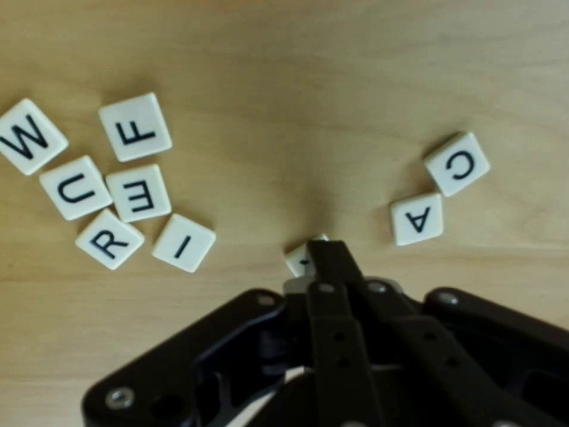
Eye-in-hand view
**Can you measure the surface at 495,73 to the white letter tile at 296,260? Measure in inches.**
3.8

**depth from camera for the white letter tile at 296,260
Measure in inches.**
6.9

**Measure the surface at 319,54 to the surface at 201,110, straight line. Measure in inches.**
1.7

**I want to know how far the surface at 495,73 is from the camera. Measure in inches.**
6.1

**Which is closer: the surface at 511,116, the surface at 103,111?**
surface at 103,111

